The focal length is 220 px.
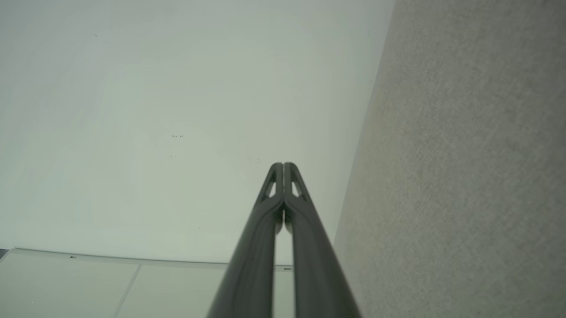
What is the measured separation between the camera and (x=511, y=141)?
5.05 inches

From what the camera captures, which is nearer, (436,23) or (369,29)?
(436,23)

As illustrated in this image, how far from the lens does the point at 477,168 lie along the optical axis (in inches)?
6.02

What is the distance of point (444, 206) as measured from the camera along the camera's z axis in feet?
0.605

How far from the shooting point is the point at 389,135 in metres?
0.286

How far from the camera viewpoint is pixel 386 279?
283 mm

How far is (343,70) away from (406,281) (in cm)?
46.6

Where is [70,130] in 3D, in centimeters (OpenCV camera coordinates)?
(-69.7, -8.5, 68.2)

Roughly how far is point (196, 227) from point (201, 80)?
25.59 inches

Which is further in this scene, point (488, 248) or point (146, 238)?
point (146, 238)

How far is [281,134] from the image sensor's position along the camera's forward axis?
65.6 cm

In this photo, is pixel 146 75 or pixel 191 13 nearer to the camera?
pixel 191 13

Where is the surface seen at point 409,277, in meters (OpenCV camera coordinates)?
(0.141, 0.135, 0.234)

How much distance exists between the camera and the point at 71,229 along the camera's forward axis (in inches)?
39.41

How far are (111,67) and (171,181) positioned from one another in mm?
404

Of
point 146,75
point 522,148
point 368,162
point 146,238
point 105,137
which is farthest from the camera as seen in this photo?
point 146,238

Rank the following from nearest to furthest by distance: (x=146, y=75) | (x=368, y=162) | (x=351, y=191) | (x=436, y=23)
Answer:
(x=436, y=23)
(x=368, y=162)
(x=351, y=191)
(x=146, y=75)

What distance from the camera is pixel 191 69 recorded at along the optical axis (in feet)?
1.827

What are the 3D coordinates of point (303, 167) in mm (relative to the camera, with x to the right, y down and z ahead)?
(71, 36, 717)

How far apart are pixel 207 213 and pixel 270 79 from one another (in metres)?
0.606

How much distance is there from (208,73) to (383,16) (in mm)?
435

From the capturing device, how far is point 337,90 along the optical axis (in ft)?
1.862
